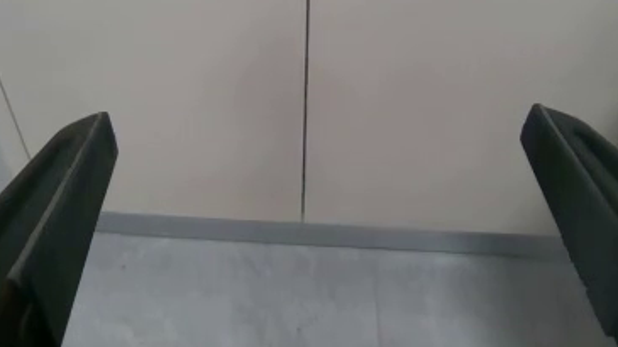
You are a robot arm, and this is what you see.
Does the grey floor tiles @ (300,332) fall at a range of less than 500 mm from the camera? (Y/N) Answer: N
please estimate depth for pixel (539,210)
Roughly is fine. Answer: Approximately 818 mm
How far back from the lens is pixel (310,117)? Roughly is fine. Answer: Approximately 716 mm
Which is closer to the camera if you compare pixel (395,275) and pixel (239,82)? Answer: Pixel (239,82)
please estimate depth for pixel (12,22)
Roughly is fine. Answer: Approximately 626 mm
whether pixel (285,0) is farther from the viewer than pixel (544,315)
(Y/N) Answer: N
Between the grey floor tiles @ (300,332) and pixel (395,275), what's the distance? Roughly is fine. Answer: Approximately 188 mm
